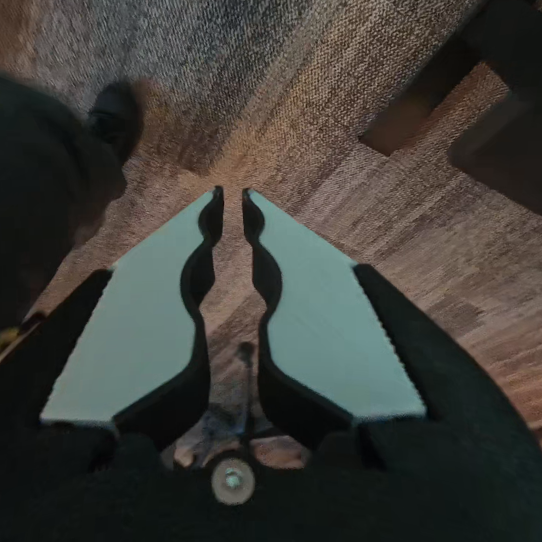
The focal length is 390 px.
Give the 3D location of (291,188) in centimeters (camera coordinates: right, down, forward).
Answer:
(4.3, -21.0, 93.0)

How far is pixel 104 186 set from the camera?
0.469 meters

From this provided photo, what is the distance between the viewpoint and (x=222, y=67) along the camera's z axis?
2.328ft

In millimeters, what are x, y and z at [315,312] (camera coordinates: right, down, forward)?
(9, 8, 86)

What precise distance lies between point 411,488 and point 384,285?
4.7cm

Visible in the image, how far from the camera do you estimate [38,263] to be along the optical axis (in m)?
0.297

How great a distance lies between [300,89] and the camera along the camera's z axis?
29.31 inches

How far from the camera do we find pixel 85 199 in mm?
398

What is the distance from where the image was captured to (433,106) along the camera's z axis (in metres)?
0.753

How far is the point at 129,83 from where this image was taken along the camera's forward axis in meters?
0.734

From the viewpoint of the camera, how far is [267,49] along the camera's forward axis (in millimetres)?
684

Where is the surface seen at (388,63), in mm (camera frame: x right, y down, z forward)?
(215, -391, 704)

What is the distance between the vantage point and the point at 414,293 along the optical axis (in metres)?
1.223
